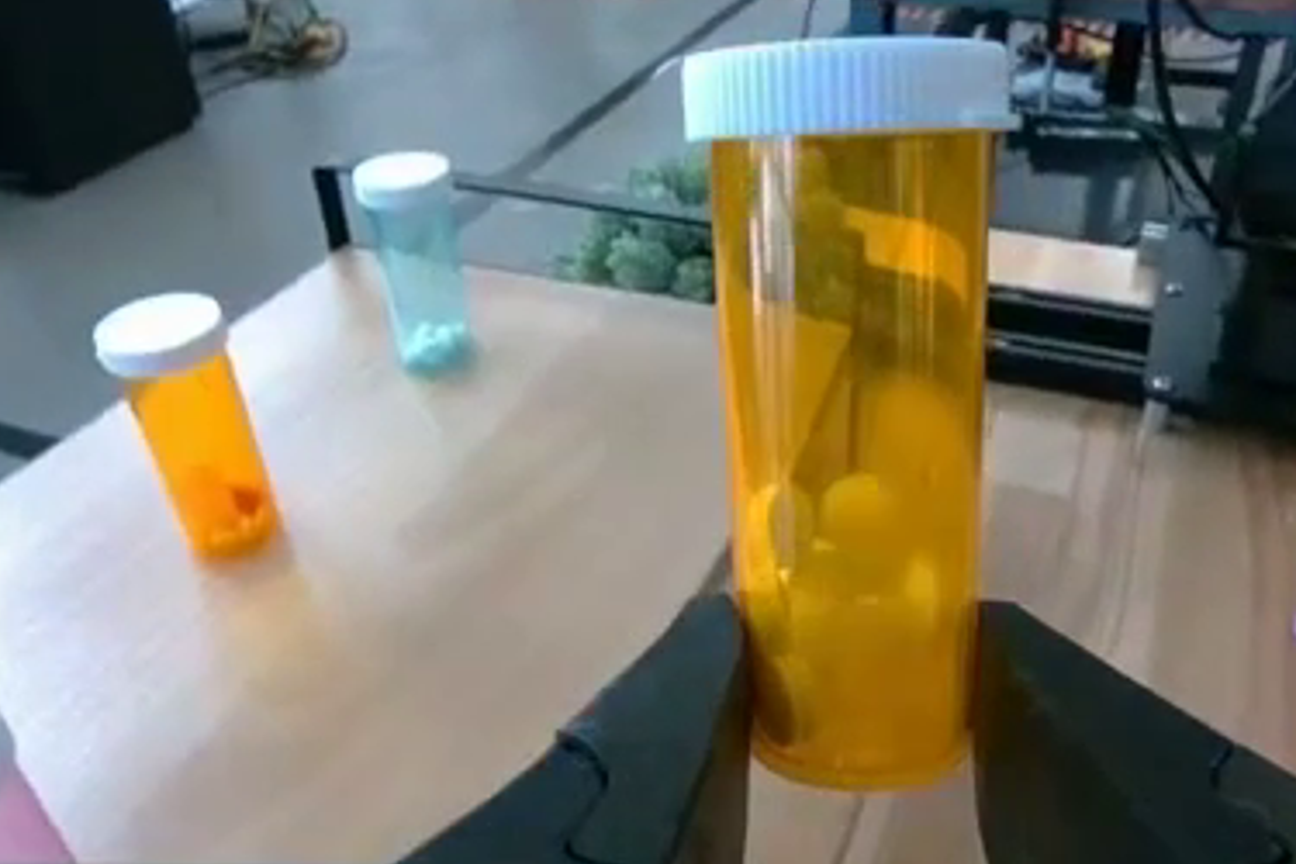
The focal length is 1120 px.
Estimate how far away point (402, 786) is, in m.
0.221
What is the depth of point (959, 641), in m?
0.099
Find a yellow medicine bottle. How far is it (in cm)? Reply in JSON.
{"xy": [848, 122], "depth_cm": 8.4}
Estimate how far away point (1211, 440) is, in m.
0.559
